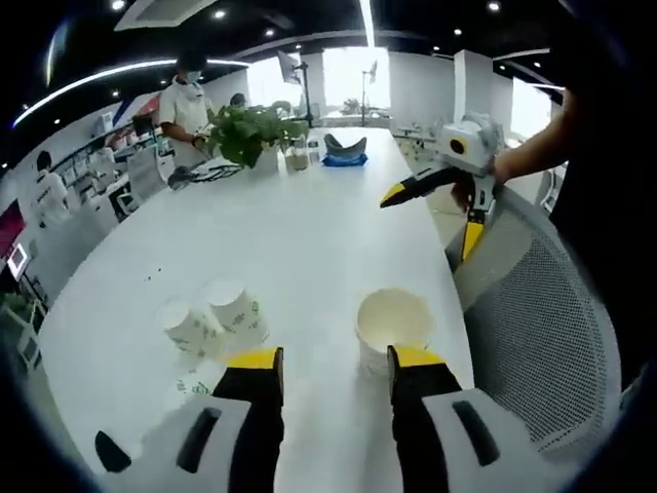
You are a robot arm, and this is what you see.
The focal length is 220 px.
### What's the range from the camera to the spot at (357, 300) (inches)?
Around 12.4 in.

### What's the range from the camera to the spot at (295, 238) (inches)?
Around 17.5 in.

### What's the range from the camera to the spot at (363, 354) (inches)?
Around 7.6 in.

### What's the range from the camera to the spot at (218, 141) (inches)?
Around 25.6 in.

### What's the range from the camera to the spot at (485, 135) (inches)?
Around 8.3 in.

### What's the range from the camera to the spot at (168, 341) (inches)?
Around 9.7 in.

